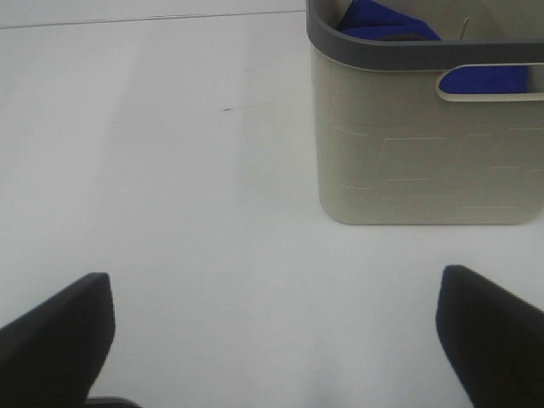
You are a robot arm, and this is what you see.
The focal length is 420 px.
What's the camera depth reading for the surface at (x=471, y=223)? Tell me briefly.
Answer:
That's 41.4 cm.
What's the depth to the surface at (x=181, y=212)? Tell me briefly.
Answer:
45.2 cm from the camera.
How far does the camera sit from the surface at (x=366, y=24)? Tell me briefly.
Answer:
About 59.0 cm.
